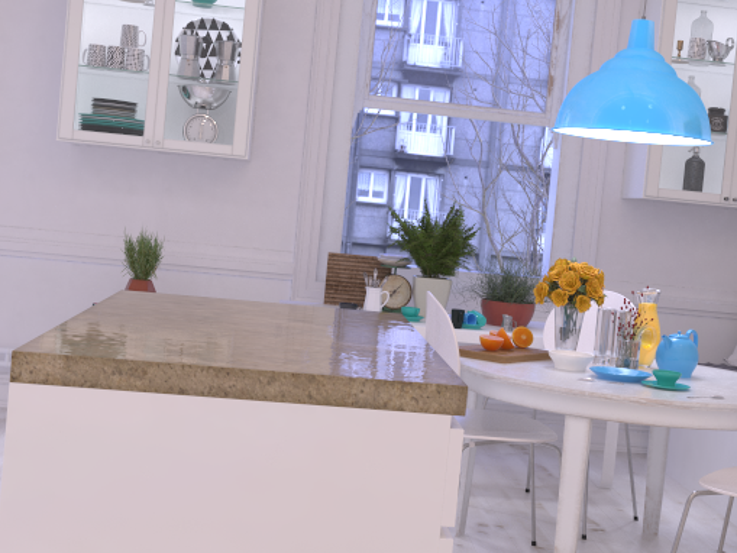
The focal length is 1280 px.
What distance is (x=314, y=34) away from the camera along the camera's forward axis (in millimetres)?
6052

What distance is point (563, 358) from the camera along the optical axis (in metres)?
4.00

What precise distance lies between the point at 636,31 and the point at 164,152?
8.16 ft

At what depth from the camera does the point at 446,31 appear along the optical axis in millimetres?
6253

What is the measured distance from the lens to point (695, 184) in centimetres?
582

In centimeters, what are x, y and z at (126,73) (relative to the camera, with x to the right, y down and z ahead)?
(-105, -88, 564)

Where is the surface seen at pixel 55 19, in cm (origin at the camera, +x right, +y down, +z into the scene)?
(-143, -118, 600)

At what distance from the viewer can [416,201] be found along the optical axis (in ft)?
31.2

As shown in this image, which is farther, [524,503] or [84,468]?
[524,503]

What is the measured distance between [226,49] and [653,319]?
2.39 meters

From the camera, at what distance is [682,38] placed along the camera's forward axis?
19.0 feet

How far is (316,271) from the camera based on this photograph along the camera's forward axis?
6.18m

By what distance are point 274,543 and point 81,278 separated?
4.38 m

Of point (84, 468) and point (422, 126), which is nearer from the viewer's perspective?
point (84, 468)

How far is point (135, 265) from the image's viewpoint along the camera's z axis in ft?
18.2

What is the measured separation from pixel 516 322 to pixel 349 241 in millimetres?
4110

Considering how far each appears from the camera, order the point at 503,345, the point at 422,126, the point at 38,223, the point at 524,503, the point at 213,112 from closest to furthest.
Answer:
the point at 503,345 → the point at 524,503 → the point at 213,112 → the point at 38,223 → the point at 422,126

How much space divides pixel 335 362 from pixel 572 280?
2334 mm

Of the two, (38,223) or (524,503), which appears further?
(38,223)

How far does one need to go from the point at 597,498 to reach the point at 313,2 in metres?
2.65

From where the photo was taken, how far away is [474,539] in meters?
4.33

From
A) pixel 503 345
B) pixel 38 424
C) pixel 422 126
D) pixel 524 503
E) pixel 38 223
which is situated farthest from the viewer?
pixel 422 126

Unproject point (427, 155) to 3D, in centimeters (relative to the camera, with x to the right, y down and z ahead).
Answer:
(44, -89, 948)
